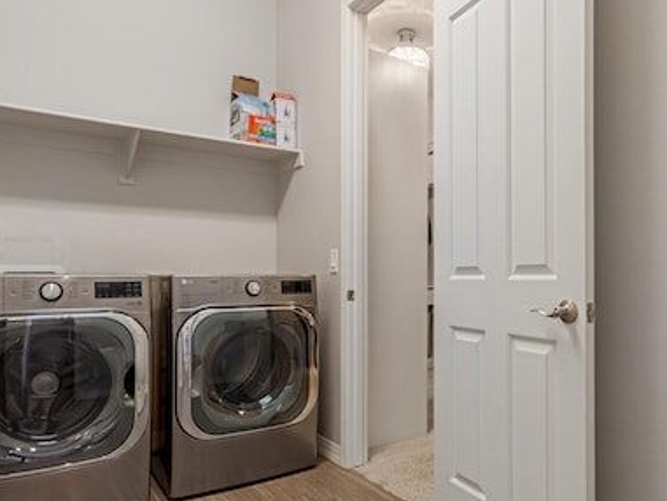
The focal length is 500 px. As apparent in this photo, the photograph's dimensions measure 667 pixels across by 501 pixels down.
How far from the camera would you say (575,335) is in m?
1.19

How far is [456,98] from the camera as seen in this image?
169cm

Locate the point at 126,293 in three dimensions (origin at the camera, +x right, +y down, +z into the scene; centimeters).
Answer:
(-77, 17, 203)

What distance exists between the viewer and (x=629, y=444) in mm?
1189

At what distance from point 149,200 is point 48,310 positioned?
102 cm

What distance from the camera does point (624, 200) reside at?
1.23 metres

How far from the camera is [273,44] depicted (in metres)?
3.20

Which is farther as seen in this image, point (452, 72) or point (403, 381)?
point (403, 381)

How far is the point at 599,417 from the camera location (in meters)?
1.26

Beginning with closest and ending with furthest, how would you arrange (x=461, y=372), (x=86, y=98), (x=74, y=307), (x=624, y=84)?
(x=624, y=84) < (x=461, y=372) < (x=74, y=307) < (x=86, y=98)

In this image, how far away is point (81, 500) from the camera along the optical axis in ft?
6.26

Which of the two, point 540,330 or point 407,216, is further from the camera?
point 407,216

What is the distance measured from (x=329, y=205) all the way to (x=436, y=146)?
2.84ft

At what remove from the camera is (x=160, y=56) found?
287cm

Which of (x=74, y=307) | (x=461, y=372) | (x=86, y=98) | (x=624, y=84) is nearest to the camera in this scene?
(x=624, y=84)

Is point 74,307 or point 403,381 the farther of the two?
point 403,381

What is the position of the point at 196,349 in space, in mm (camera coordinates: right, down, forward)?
(-546, 411, 2125)

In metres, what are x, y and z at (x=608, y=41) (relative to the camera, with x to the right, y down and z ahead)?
(0.74, -0.56, 1.29)

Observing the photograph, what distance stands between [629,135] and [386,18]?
2612 millimetres

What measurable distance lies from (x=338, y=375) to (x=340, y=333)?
209mm

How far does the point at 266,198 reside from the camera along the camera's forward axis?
3.11m

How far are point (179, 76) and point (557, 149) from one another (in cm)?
225

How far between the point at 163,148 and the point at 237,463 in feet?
5.41
